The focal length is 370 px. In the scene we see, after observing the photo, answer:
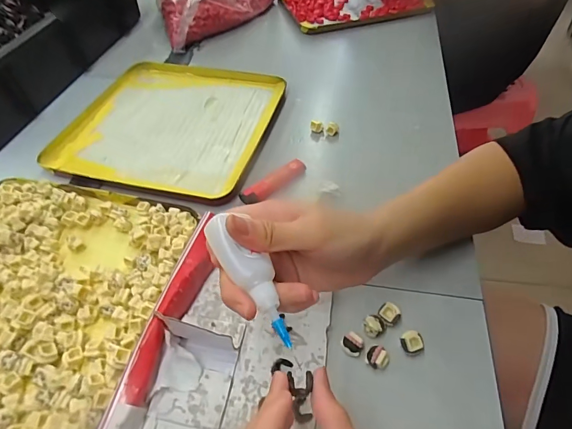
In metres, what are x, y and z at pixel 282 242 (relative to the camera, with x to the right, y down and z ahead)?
(-0.002, 0.017, 0.236)

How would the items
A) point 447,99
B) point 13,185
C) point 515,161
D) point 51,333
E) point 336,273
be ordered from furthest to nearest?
point 447,99 → point 13,185 → point 515,161 → point 51,333 → point 336,273

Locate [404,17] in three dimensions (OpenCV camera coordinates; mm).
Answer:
(201, -335, 636)

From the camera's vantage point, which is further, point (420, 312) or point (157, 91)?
point (157, 91)

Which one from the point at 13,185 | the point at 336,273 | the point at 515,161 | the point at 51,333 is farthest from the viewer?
the point at 13,185

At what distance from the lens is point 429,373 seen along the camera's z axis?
0.923ft

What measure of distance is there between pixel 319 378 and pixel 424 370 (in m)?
0.12

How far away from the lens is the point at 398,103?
886mm

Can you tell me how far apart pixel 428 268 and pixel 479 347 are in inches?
2.87

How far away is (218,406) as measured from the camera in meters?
0.26

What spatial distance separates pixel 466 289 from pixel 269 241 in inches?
7.35

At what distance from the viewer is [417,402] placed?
273mm

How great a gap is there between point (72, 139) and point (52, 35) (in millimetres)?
149

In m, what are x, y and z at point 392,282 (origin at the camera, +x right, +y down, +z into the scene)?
(0.091, 0.058, 0.320)

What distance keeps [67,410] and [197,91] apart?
40.6cm

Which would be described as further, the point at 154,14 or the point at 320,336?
the point at 154,14

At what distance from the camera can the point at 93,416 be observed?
9.84 inches

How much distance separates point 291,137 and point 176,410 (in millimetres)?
314

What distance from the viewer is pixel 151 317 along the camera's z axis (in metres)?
0.27

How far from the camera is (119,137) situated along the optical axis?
454mm

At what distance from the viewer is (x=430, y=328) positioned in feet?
0.98

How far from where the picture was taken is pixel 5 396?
26.2 centimetres

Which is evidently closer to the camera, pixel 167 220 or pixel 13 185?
pixel 167 220
